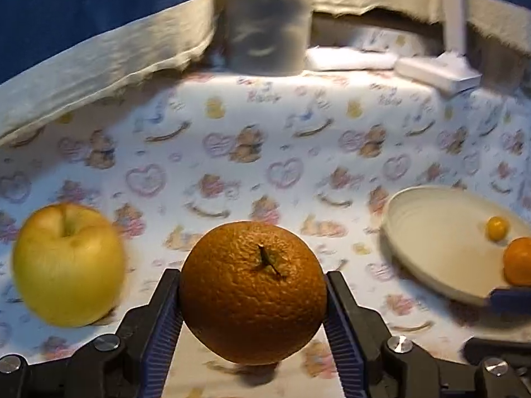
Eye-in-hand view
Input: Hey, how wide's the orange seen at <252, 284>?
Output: I'd say 0.044 metres.
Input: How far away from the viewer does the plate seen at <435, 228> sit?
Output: 0.330 metres.
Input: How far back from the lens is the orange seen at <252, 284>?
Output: Around 0.091 metres.
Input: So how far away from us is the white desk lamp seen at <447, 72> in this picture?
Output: About 0.317 metres.
